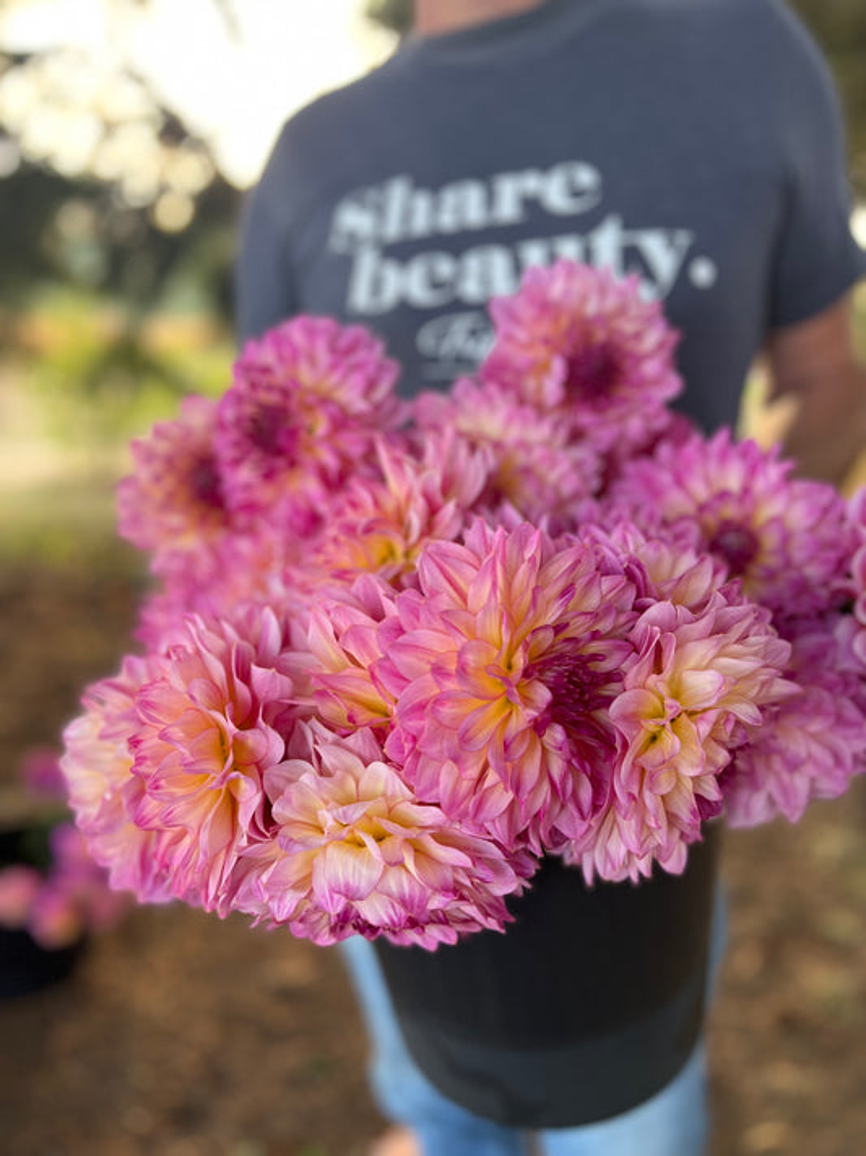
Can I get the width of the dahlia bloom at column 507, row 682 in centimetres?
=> The breadth of the dahlia bloom at column 507, row 682 is about 12.8 centimetres.
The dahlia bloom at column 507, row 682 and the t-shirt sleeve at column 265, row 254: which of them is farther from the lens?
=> Between the dahlia bloom at column 507, row 682 and the t-shirt sleeve at column 265, row 254, the greater distance from the camera belongs to the t-shirt sleeve.
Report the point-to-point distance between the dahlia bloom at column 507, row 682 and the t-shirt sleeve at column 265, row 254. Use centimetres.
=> In the real scene, the dahlia bloom at column 507, row 682 and the t-shirt sleeve at column 265, row 254 are separated by 88.2 centimetres, point to point.
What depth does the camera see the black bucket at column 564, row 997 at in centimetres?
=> The distance between the lens and the black bucket at column 564, row 997 is 98.4 centimetres.
